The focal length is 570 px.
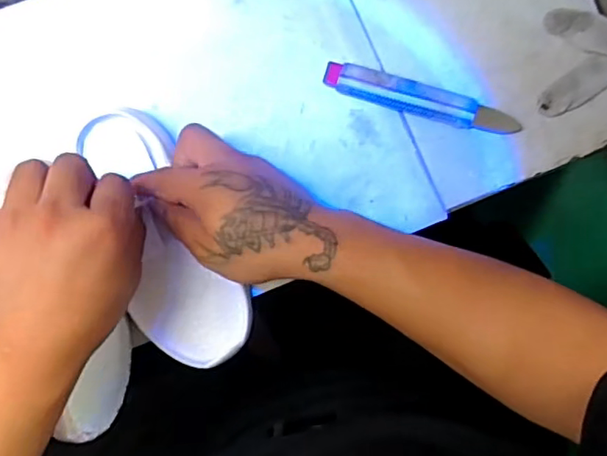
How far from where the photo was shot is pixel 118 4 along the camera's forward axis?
489mm

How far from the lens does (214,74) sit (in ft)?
1.595

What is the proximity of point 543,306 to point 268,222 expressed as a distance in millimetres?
186

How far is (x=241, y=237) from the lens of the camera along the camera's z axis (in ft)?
1.258

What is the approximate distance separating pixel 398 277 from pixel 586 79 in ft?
0.844

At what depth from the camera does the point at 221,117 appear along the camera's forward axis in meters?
0.484

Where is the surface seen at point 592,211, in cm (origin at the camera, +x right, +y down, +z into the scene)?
(68.0, -3.8, 128.3)

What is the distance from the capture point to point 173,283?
0.464 metres

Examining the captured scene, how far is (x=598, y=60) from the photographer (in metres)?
0.466

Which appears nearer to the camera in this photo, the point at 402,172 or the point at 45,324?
the point at 45,324

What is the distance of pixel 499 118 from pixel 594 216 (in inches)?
38.02

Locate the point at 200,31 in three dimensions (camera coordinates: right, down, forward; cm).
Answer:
(-8.4, -16.4, 48.8)

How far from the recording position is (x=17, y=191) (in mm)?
378

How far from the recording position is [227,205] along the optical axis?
1.256ft

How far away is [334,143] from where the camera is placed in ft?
1.558

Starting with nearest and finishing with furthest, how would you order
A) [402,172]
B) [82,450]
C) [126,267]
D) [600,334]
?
[600,334]
[126,267]
[402,172]
[82,450]

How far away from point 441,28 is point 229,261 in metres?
0.267

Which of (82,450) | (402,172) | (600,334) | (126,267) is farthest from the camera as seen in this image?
(82,450)

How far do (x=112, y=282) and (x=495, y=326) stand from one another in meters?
0.238

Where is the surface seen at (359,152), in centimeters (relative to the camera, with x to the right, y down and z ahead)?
(4.7, -6.2, 47.4)

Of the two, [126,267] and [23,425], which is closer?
[23,425]

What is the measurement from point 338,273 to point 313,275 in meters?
0.017

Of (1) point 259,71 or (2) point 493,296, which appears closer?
(2) point 493,296
